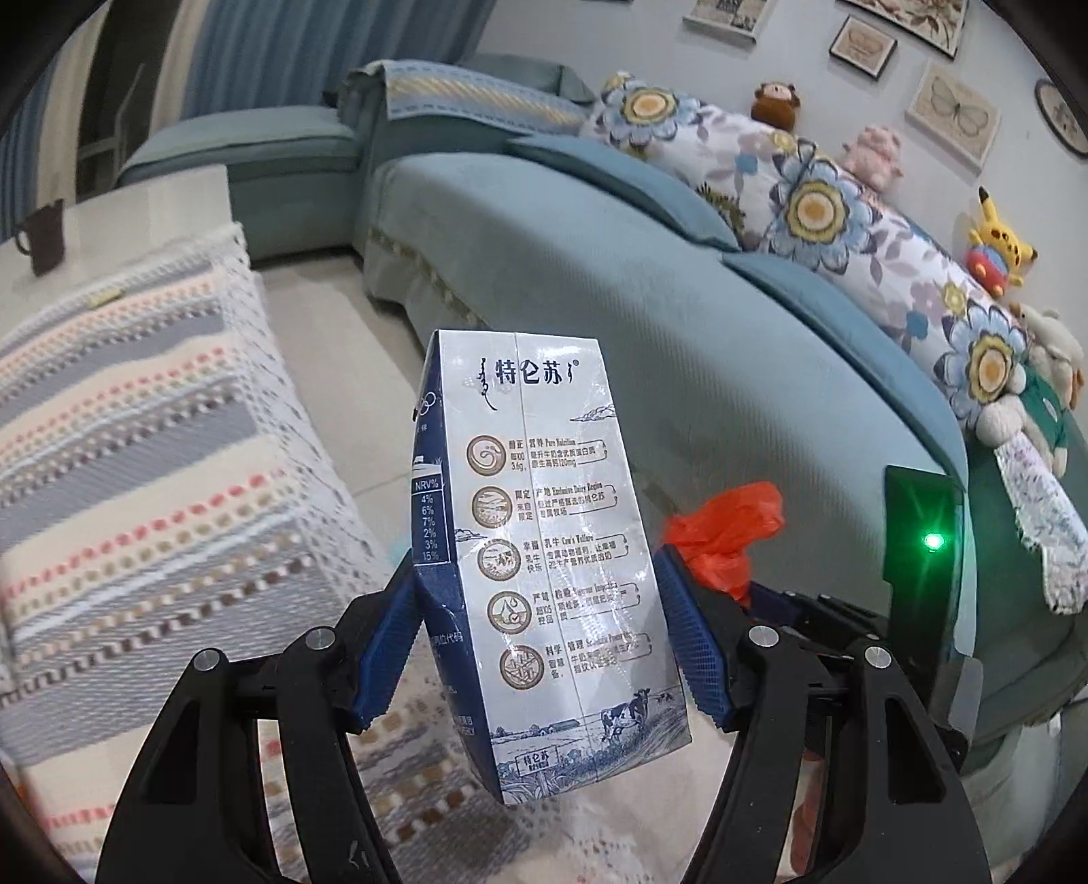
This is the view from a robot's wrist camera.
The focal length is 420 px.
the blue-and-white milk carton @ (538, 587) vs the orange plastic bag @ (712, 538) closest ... the blue-and-white milk carton
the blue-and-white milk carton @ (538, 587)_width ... 6.1 cm
